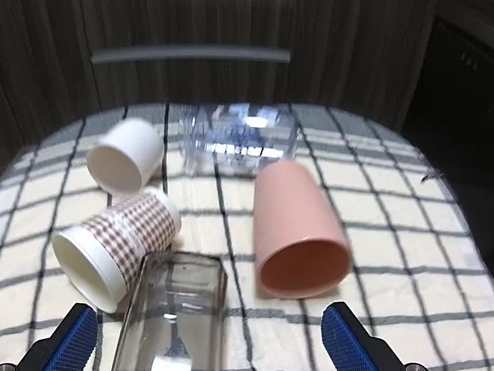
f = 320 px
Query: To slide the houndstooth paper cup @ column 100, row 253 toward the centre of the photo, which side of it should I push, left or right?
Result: left
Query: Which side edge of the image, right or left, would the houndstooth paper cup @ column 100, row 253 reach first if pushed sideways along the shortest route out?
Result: left
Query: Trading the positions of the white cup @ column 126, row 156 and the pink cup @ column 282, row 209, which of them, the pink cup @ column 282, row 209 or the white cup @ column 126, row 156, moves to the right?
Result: the white cup
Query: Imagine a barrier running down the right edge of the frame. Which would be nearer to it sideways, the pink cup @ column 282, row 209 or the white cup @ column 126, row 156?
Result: the pink cup
